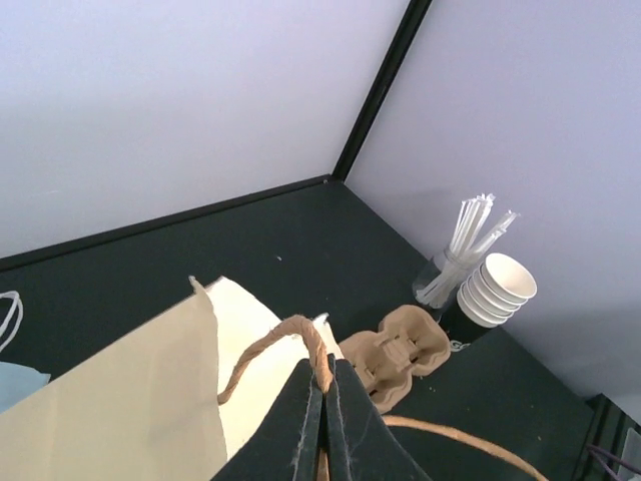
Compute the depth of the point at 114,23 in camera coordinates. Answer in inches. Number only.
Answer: 17.1
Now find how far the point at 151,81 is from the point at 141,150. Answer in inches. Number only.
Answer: 4.2
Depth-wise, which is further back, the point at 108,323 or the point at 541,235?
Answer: point at 541,235
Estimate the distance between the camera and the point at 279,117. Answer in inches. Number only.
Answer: 28.6
